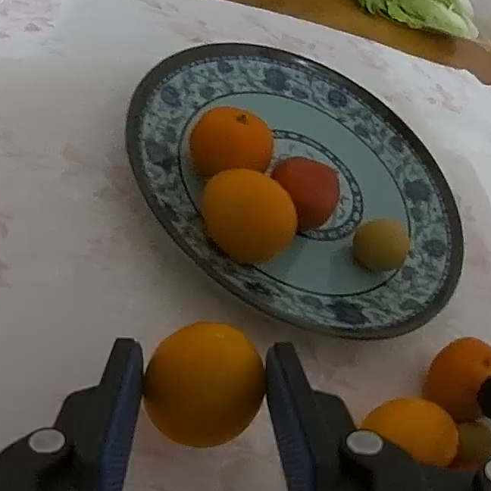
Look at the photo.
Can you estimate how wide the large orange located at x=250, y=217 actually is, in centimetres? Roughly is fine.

4 centimetres

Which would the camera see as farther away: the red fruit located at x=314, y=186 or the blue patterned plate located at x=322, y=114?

the blue patterned plate

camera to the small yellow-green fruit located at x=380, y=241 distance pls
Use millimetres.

187 millimetres

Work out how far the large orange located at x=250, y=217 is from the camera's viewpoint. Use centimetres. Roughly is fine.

16 centimetres

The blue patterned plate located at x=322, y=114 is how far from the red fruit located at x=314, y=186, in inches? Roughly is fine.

4 inches

